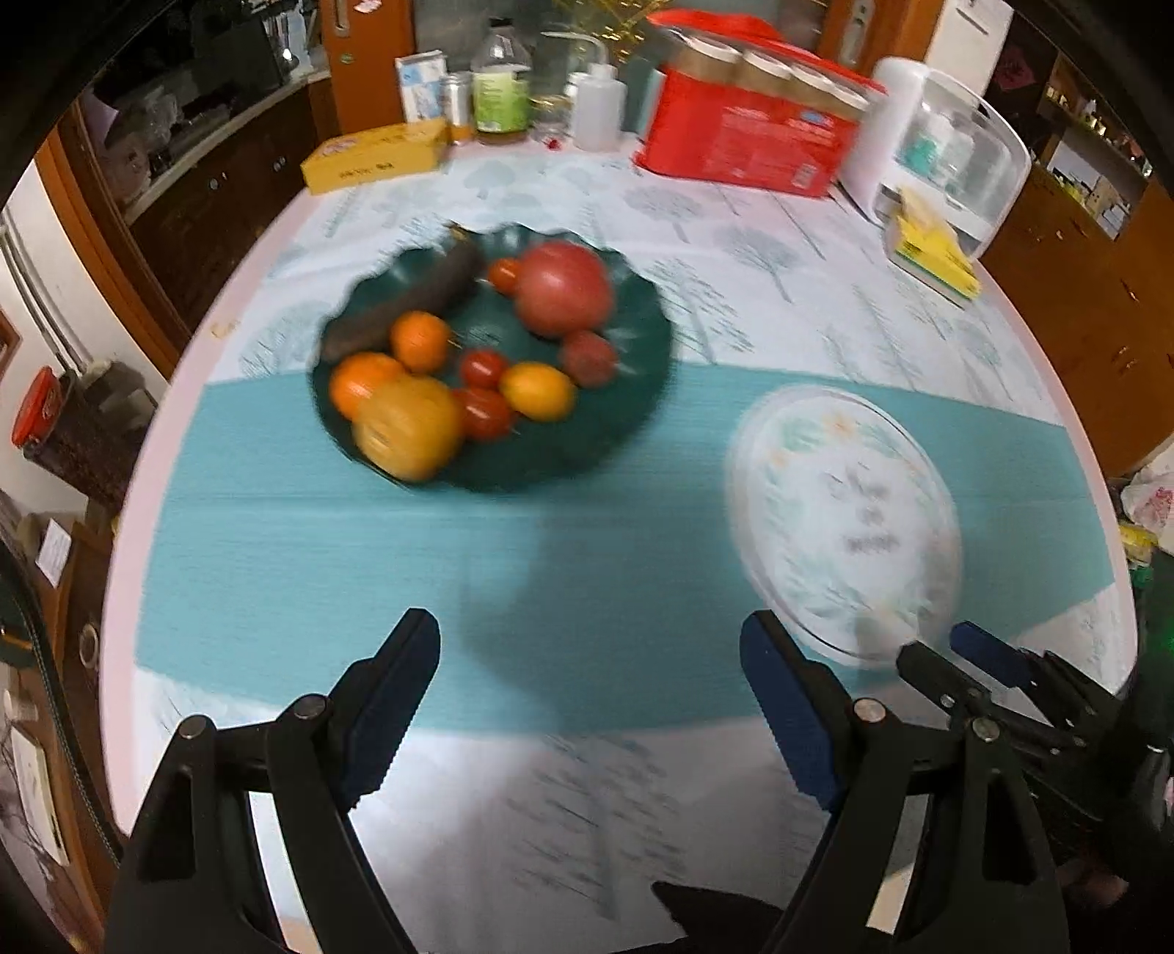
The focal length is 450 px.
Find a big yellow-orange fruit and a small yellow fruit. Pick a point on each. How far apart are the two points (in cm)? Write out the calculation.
Big yellow-orange fruit: at (408, 437), depth ≈ 19.5 cm
Small yellow fruit: at (538, 391), depth ≈ 24.0 cm
Difference across the image ≈ 6.3 cm
Depth difference = 24.0 − 19.5 = 4.5 cm
Total distance = √(difference across the image² + depth difference²) = √(6.3² + 4.5²) = 7.7 cm
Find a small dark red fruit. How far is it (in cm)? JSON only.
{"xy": [589, 358], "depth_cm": 25.5}
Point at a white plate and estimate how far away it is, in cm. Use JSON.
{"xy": [844, 507], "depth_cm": 25.9}
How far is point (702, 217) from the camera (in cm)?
39.7
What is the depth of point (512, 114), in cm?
41.8
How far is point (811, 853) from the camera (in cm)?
16.7
